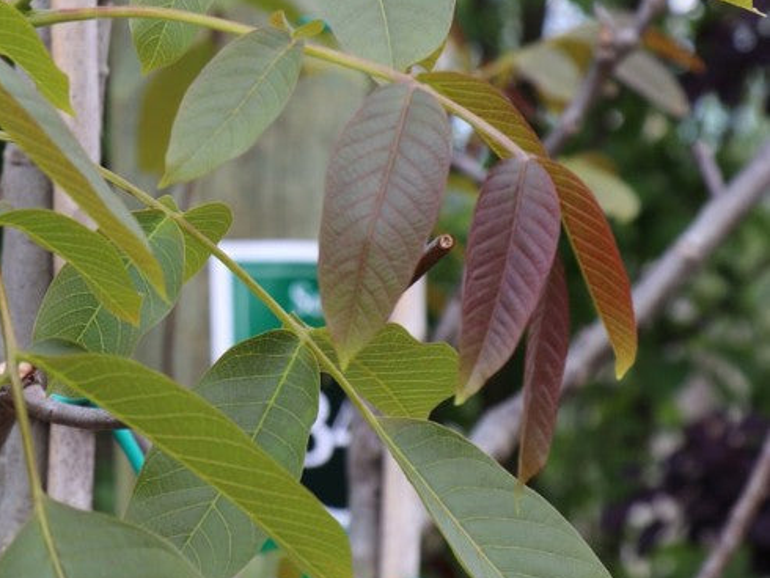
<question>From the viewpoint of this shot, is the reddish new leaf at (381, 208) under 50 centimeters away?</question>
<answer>no</answer>
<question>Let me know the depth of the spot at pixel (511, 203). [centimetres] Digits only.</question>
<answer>72.2</answer>
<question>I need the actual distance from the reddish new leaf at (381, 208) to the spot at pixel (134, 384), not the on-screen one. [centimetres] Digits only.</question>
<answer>9.6</answer>
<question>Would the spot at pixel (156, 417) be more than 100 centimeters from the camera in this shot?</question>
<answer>no</answer>
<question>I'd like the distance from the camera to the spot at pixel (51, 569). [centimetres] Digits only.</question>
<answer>69.2</answer>
